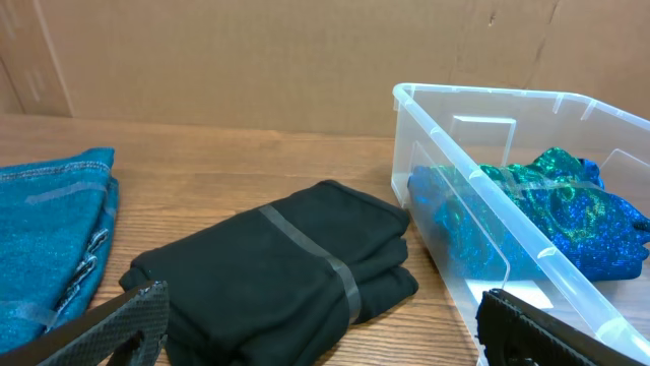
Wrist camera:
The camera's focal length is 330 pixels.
After spinning the image a full circle, would the container @ (465, 126) lie left or right of centre?
=> right
If the image were mirrored left to right before planning, on which side, left or right, would the container @ (465, 126) appear?
=> left
